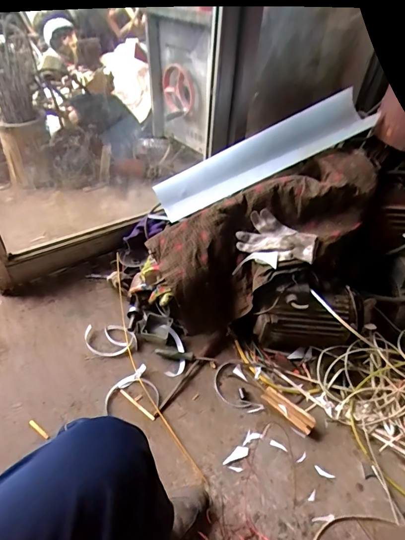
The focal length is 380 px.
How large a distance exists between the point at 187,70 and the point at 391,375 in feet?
3.590

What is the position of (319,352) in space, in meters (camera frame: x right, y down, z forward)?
(0.310, 0.218, 0.990)

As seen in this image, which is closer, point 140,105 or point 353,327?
point 353,327

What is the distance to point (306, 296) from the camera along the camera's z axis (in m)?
0.916

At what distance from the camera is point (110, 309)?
1.071 m

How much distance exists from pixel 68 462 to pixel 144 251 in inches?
33.49

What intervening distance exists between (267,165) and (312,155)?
141 millimetres

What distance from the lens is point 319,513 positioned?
763 millimetres

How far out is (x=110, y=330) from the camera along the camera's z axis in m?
1.030

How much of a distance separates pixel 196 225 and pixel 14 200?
825 millimetres

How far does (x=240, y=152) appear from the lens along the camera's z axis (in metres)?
1.065

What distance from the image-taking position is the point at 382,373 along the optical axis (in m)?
0.961

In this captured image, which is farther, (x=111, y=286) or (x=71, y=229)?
(x=71, y=229)

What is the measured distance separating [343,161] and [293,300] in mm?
393

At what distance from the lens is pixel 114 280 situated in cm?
109.5

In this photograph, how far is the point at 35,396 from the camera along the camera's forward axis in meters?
0.899

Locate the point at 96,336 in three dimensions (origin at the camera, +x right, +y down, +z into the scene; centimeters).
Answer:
(-28.8, 18.0, 102.2)

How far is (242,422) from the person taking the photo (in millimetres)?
884

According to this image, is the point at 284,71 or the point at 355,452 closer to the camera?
the point at 355,452

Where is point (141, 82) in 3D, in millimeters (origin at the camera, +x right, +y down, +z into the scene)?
(-259, -800, 1599)

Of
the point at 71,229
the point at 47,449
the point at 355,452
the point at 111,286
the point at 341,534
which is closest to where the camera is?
the point at 47,449

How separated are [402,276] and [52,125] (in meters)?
1.594

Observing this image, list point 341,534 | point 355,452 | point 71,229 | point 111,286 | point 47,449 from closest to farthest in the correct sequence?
point 47,449, point 341,534, point 355,452, point 111,286, point 71,229
